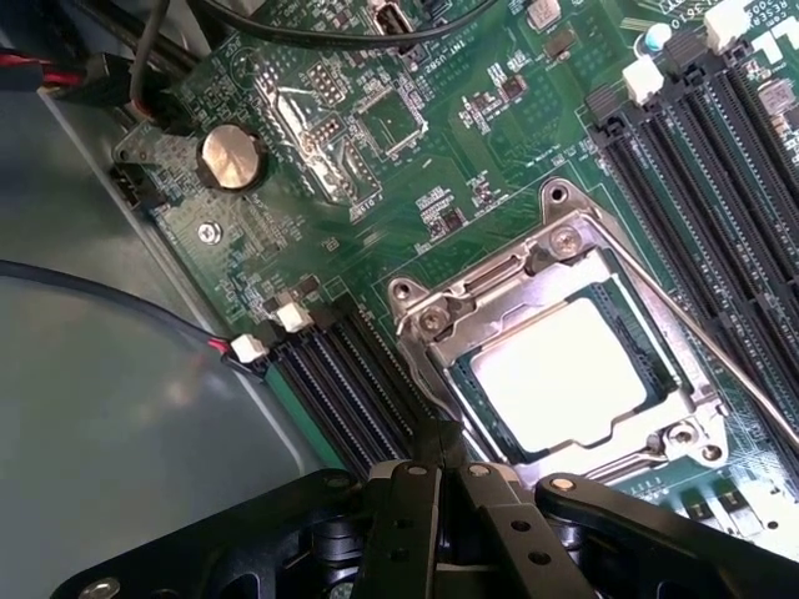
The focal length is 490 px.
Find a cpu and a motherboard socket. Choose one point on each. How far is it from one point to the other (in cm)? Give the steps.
Cpu: pixel (568, 376), depth ~ 15.0 cm
Motherboard socket: pixel (562, 343), depth ~ 14.8 cm
Difference across the image ~ 1.0 cm
Depth difference = 15.0 - 14.8 = 0.2 cm
Straight-line distance = sqrt(difference across the image**2 + depth difference**2) = sqrt(1.0**2 + 0.2**2) = 1.0 cm
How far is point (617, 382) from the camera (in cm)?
14.8
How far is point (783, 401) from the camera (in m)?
0.143
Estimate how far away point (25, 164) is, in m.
0.143
